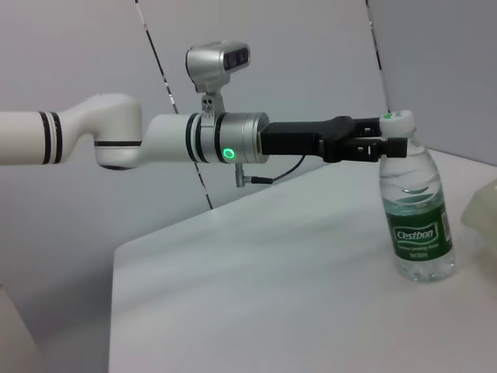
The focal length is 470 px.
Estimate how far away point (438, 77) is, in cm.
76.5
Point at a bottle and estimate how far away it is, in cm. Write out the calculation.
Position in the image: (411, 190)
Opposite edges: (395, 111), (429, 281)
Size in pixels = √((429 − 395)² + (281 − 111)²) = 173 px
True size ≈ 18.4 cm
Depth = focal length × true size / size in pixels = 470 × 18.4 / 173 = 50.0 cm
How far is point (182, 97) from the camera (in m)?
0.850
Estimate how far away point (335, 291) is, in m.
0.535
